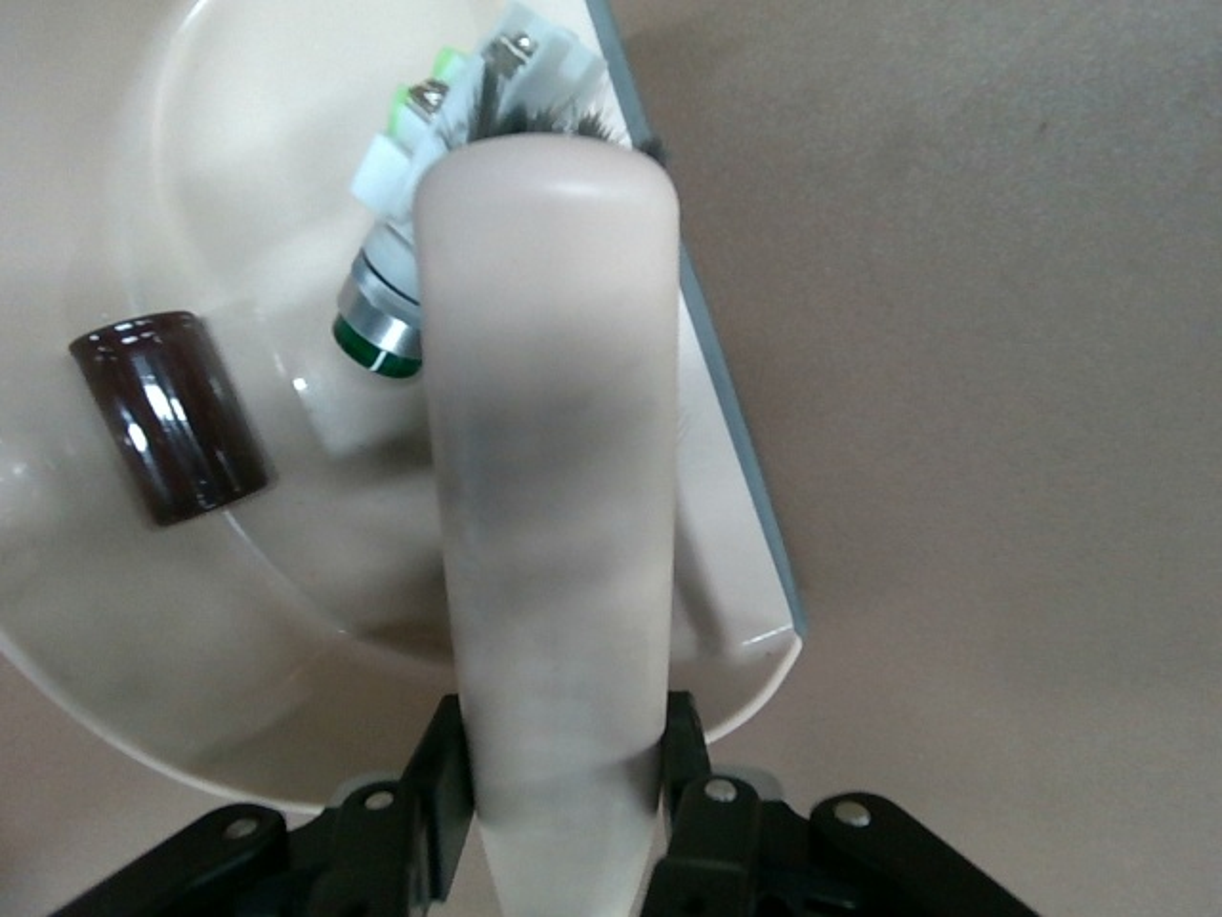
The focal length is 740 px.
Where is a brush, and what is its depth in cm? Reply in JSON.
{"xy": [554, 480], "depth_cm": 11.7}
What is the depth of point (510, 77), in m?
0.147
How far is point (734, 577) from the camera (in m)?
0.201
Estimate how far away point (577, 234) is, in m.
0.107
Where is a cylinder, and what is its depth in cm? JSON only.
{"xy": [172, 417], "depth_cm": 19.3}
